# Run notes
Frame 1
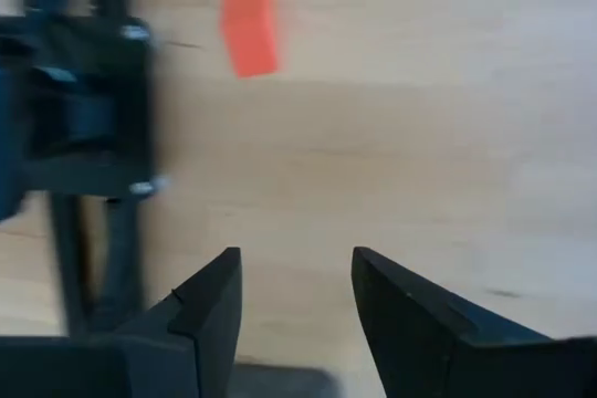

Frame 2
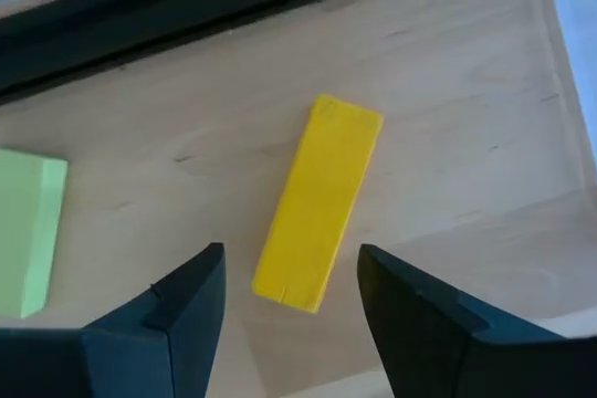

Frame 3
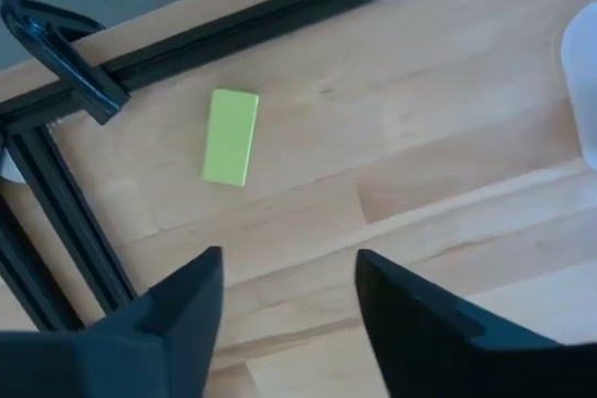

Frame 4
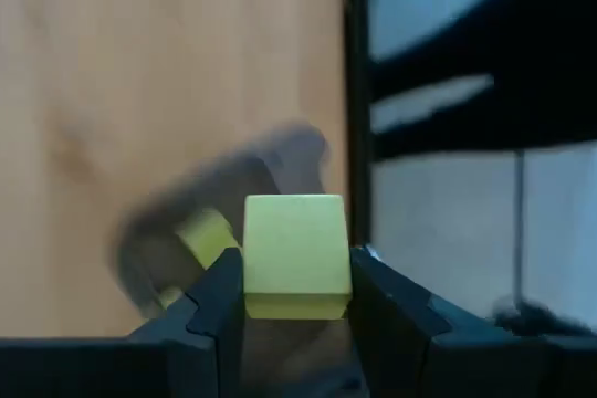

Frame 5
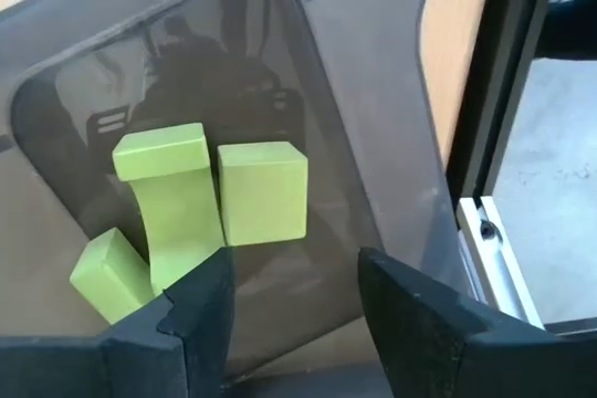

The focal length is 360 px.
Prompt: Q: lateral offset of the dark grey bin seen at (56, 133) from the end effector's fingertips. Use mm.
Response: Left 88 millimeters.

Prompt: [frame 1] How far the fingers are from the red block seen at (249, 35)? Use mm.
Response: Approximately 186 millimeters.

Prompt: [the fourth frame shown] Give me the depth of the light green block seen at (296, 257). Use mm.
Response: Approximately 97 millimeters.

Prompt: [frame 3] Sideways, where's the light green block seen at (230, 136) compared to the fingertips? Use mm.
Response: Left 29 millimeters.

